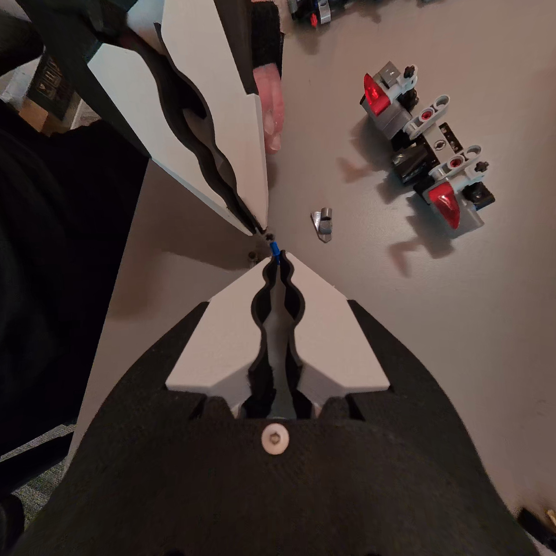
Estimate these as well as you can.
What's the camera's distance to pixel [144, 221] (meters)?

0.202

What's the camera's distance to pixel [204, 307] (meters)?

0.091

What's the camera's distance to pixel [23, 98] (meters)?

1.241

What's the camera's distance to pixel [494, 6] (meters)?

0.160

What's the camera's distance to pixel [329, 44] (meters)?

0.188

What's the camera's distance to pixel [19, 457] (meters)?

0.326

